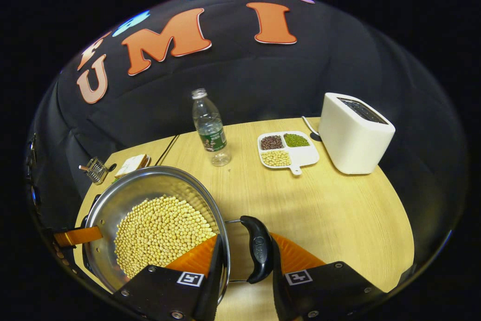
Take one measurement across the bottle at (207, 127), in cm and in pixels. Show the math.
Actual span: about 5.8 cm
Endpoints: (197, 131), (222, 123)
Span in the image = sqrt((222 - 197)^2 + (131 - 123)^2) = 26 px
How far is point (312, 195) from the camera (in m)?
0.287
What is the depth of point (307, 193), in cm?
29.3
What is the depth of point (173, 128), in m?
0.605
